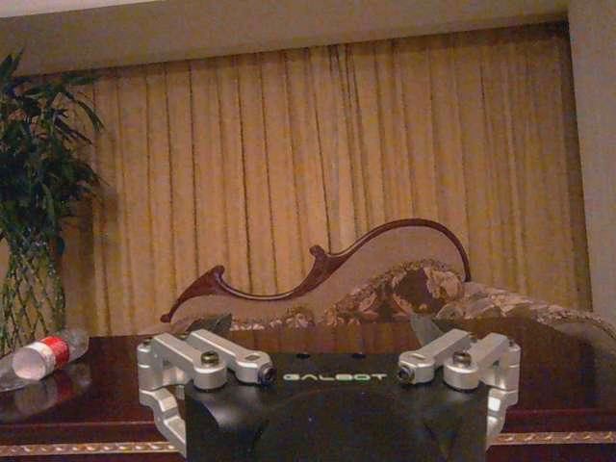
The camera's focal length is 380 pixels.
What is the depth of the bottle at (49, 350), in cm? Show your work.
True size ≈ 6.1 cm
Edge pixels: (43, 337), (57, 368)
Size in pixels = √((57 − 43)² + (368 − 337)²) = 34 px
Distance = focal length × true size ÷ size in pixels = 380 × 6.1 ÷ 34 = 68.2 cm
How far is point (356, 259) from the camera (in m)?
2.025
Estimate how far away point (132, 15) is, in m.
2.004
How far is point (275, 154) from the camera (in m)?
2.592
